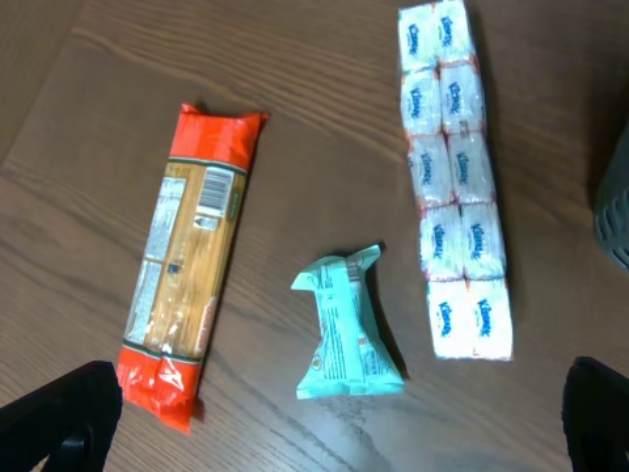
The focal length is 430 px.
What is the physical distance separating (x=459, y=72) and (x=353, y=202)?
0.459 ft

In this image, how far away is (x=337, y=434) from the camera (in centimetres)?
36.5

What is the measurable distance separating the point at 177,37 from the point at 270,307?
0.321m

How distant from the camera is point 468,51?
0.314m

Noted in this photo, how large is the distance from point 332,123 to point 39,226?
355mm

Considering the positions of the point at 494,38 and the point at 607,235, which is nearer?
the point at 607,235

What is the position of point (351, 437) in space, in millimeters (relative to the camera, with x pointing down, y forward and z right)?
(172, 361, 32)

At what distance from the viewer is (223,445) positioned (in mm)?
390

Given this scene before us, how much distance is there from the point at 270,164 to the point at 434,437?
0.284 meters

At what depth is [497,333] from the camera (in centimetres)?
27.6

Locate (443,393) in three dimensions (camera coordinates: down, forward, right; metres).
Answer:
(0.129, 0.347, 0.106)

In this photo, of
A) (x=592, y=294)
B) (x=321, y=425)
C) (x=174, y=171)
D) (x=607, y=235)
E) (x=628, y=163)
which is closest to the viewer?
(x=628, y=163)

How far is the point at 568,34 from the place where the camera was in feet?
1.203

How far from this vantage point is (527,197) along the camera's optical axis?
0.354 meters

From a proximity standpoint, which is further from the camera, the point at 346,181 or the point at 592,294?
the point at 346,181

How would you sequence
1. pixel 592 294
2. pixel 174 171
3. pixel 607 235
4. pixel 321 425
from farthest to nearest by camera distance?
pixel 174 171
pixel 321 425
pixel 592 294
pixel 607 235

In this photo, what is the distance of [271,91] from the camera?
0.434 metres

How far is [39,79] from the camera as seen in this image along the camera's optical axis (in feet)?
1.686

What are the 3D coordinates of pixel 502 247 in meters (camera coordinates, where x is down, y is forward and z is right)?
(0.008, 0.289, 0.128)

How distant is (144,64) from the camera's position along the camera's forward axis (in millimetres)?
482

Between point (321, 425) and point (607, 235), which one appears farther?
point (321, 425)

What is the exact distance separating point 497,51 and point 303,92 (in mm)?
182

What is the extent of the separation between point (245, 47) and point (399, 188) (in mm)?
226
